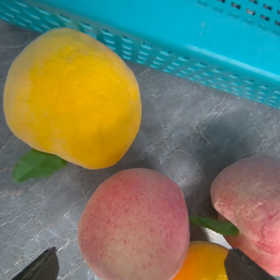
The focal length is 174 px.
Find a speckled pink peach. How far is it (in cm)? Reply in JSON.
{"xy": [133, 231], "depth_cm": 8.8}
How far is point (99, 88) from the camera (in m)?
0.085
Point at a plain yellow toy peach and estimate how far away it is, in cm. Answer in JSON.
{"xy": [71, 96], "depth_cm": 8.0}
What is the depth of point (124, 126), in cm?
9.8
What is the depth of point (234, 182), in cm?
12.5
